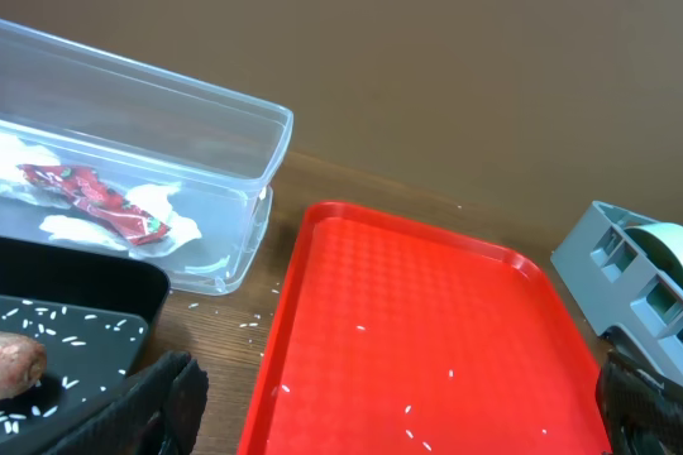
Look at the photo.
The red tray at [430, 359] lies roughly 259mm from the fingertips.
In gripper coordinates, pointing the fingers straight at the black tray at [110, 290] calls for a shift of 192mm left and 82mm down.
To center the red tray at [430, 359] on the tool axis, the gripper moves 24mm right and 176mm down.
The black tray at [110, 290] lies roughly 259mm from the fingertips.
